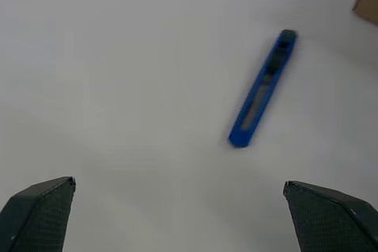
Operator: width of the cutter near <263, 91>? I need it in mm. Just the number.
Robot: 15
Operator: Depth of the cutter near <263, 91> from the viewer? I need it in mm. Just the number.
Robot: 224
